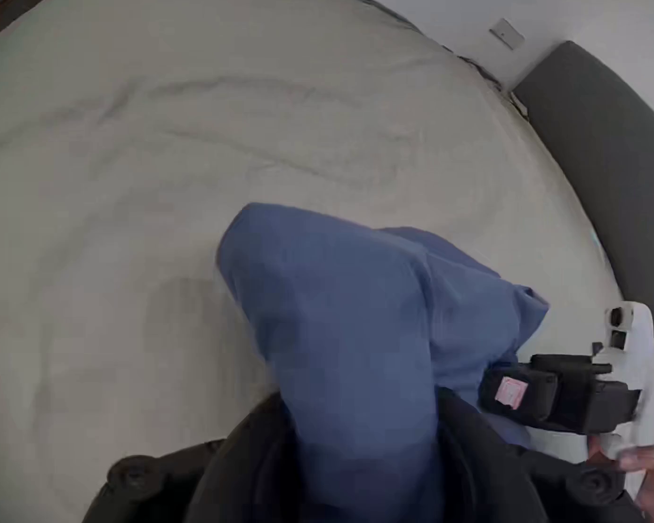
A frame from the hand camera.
So how far away from us is point (519, 179) in this picture in mm? Number only. 362
Need depth of point (443, 141) from the camera. Give it in mm. Number only. 305
Is point (588, 313) more in the foreground than point (546, 190)? Yes.
